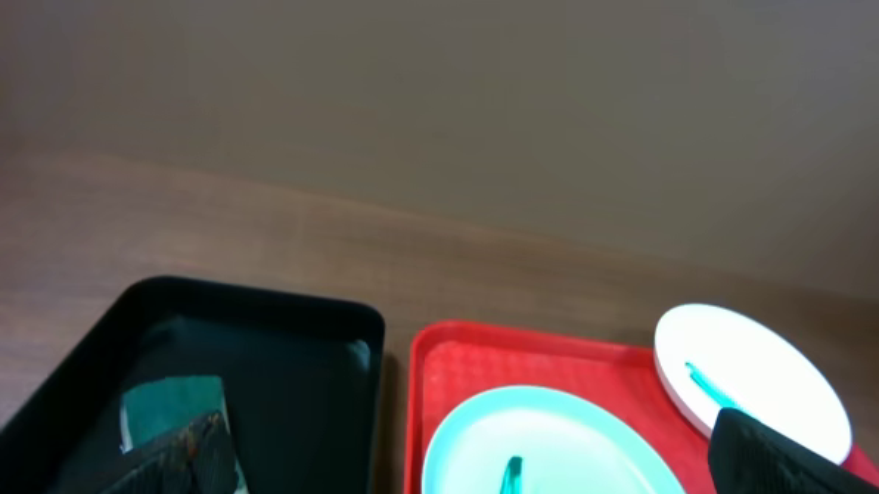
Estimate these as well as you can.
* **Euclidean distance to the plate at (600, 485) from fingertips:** 292 millimetres.
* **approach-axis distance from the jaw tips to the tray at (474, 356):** 278 millimetres.
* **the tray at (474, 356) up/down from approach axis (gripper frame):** 187 millimetres down.
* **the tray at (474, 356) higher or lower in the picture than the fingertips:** Higher.
